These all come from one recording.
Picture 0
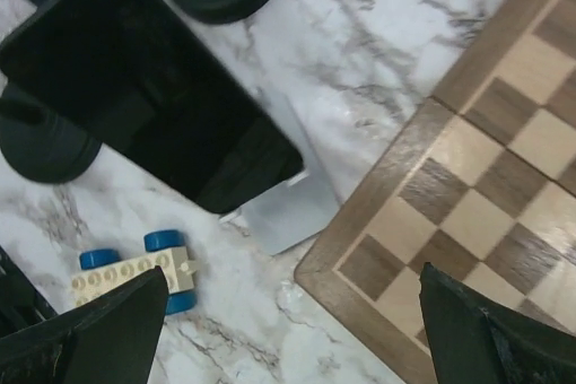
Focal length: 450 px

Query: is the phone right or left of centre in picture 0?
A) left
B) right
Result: A
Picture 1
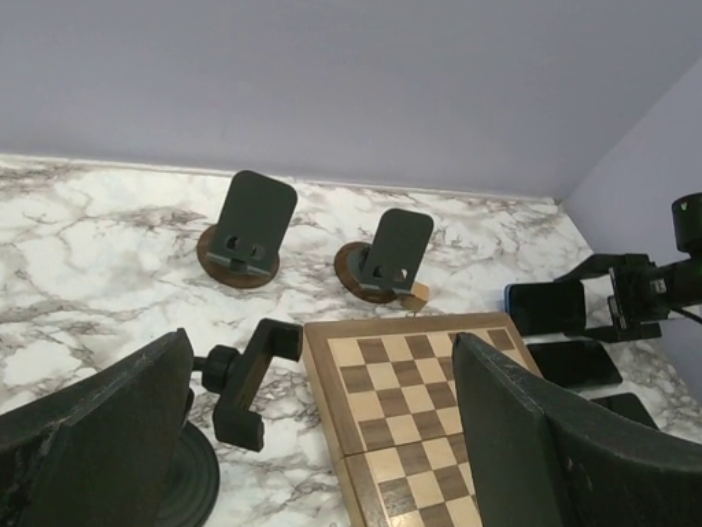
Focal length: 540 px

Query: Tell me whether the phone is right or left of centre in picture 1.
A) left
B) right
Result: B
